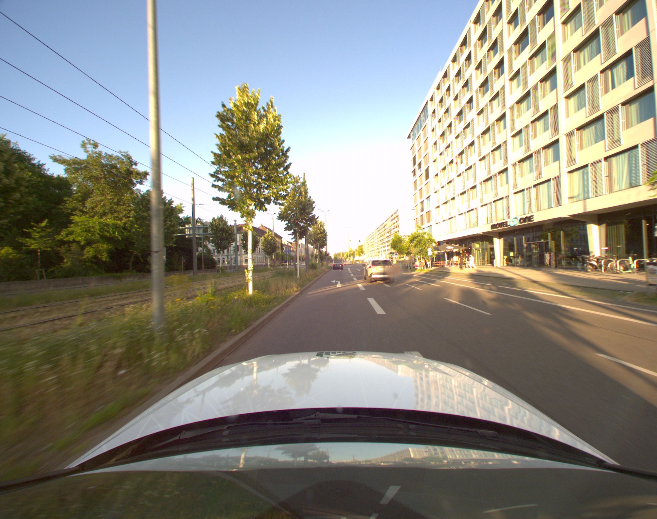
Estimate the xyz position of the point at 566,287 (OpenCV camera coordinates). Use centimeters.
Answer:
(1145, 144, 1206)

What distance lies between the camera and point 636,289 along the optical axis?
10.1 m

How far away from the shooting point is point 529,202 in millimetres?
22555

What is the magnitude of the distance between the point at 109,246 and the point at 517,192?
4418 cm

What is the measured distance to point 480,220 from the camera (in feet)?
98.9

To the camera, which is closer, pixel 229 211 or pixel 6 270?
pixel 229 211

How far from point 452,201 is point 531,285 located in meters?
27.5

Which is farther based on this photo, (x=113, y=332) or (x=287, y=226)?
(x=287, y=226)

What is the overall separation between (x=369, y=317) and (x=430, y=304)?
3.02 meters

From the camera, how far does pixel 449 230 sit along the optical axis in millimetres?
39095

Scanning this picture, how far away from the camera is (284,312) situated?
7.31 meters

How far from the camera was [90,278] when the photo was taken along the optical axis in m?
24.5

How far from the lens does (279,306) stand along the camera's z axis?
7.69 meters

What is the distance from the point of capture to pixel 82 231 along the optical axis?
25984 mm

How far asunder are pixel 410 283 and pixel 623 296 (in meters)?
9.04

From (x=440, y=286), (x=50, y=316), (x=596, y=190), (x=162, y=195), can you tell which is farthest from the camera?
(x=596, y=190)

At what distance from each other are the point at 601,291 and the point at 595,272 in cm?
856

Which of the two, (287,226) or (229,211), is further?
(287,226)

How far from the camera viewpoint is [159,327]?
3872 millimetres

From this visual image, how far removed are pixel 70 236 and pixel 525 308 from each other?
130 feet

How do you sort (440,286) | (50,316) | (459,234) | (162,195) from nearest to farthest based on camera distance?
(162,195) < (50,316) < (440,286) < (459,234)

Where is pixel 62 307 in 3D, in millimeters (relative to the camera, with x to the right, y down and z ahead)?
(-9261, 1664, 8414)

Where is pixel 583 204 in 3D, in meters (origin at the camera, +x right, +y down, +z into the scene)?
(17.66, -3.73, 17.36)
